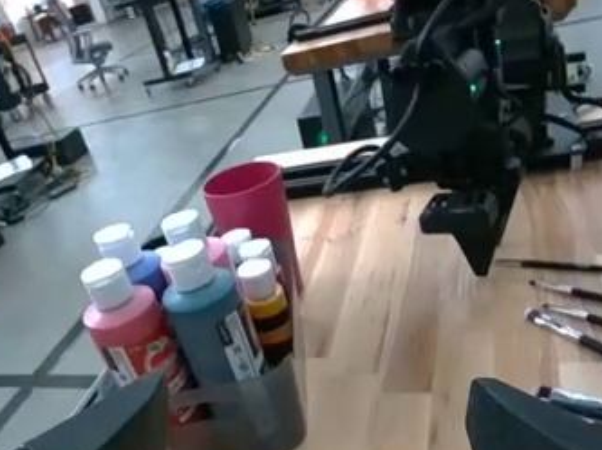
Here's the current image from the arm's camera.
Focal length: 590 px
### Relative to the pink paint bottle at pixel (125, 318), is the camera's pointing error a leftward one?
no

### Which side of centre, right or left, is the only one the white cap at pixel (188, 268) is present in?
left

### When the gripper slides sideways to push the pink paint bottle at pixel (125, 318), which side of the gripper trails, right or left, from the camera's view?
right

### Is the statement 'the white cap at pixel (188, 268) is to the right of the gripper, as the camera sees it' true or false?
false

